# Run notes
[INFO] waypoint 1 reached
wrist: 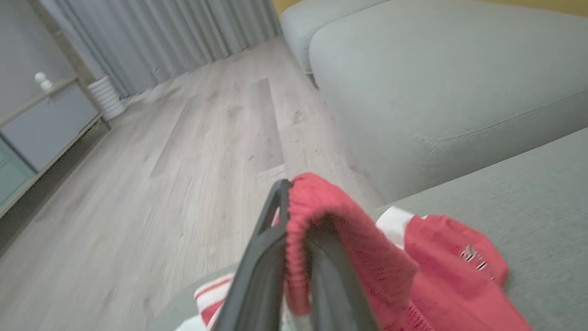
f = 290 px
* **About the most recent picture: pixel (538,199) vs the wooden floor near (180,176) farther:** The wooden floor near (180,176).
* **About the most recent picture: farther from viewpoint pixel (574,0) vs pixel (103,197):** Pixel (103,197).
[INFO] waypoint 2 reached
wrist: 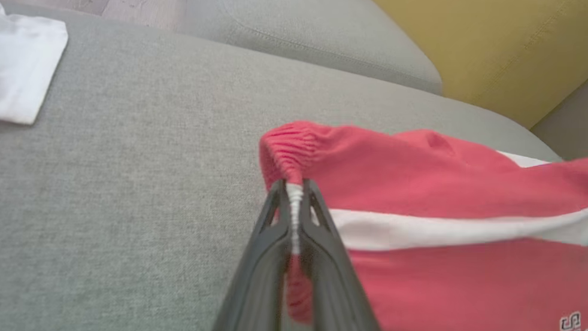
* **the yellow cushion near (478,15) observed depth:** 0.68 m.
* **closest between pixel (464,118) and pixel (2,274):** Pixel (2,274).
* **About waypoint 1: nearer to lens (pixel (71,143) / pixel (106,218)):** Pixel (106,218).
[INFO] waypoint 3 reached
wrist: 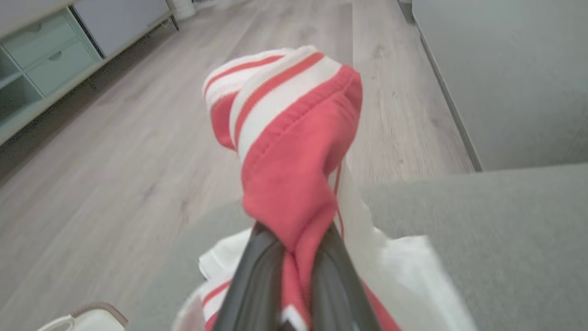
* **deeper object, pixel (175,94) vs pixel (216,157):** Pixel (175,94).
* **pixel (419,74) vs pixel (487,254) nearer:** Pixel (487,254).
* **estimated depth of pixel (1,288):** 0.80 m.
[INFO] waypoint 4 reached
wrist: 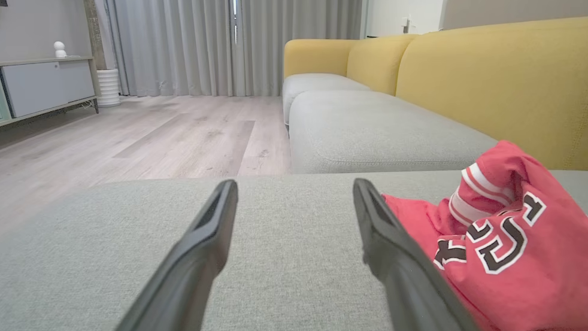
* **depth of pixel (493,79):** 0.90 m.
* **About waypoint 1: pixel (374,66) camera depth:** 0.77 m.
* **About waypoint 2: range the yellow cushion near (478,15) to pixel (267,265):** 0.85 m.
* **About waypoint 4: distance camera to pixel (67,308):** 0.23 m.
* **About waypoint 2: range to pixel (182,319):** 0.12 m.
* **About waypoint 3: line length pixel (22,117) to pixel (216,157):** 1.08 m.
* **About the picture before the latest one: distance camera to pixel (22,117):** 1.32 m.
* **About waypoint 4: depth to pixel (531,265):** 0.18 m.
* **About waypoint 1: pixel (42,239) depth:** 1.39 m.
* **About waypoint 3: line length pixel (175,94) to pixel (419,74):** 1.15 m.
